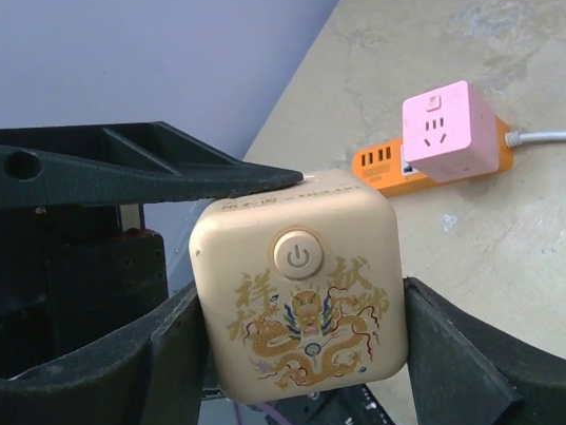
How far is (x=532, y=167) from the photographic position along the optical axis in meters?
0.38

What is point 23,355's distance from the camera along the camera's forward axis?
0.18 metres

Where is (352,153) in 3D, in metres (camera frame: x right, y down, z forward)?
(0.083, -0.070, 0.540)

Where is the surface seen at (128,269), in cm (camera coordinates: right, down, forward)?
(-6.3, 2.3, 19.1)

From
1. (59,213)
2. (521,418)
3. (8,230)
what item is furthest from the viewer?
(59,213)

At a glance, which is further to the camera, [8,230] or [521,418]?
[8,230]

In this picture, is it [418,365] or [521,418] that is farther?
[418,365]

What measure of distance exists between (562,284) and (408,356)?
0.28 meters

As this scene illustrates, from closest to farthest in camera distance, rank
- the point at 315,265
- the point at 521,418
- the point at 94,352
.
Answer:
the point at 521,418
the point at 94,352
the point at 315,265

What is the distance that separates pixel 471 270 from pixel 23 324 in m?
0.35

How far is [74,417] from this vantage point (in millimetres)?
63

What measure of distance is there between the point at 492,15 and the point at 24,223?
18.07 inches

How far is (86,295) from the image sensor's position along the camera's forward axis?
179mm

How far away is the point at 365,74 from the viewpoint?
555 mm

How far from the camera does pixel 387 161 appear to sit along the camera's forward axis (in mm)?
461

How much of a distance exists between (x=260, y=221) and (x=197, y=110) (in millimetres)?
566

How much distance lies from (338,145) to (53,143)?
1.416 feet

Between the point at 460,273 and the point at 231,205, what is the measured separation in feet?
1.11

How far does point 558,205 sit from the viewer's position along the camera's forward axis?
0.36m

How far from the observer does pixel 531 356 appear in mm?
79

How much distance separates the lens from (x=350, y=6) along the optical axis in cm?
60.0

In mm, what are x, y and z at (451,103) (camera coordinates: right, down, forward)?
(134, -86, 354)
